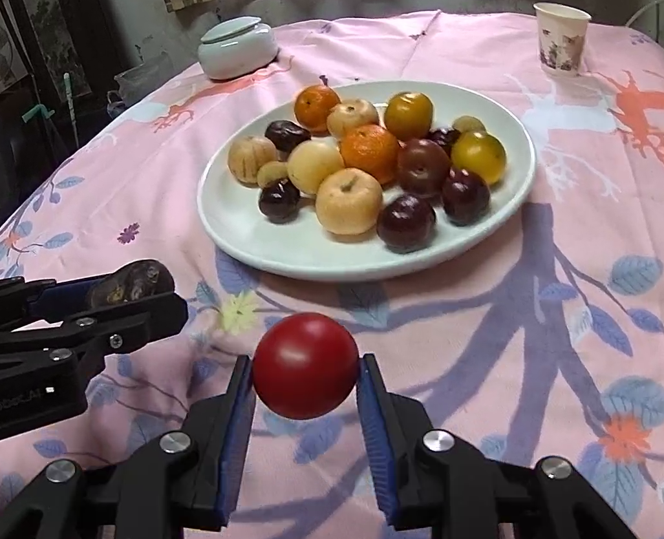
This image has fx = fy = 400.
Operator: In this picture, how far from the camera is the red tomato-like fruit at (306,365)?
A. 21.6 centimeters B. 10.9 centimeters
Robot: B
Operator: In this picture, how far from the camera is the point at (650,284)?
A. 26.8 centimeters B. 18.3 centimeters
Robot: B
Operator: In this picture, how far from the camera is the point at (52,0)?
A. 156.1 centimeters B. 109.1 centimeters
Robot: B
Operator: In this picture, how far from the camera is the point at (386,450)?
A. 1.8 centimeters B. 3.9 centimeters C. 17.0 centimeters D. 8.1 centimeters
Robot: D
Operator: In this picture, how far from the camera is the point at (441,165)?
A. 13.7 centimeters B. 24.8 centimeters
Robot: B
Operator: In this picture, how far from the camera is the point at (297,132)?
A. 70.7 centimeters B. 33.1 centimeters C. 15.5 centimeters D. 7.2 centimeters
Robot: B
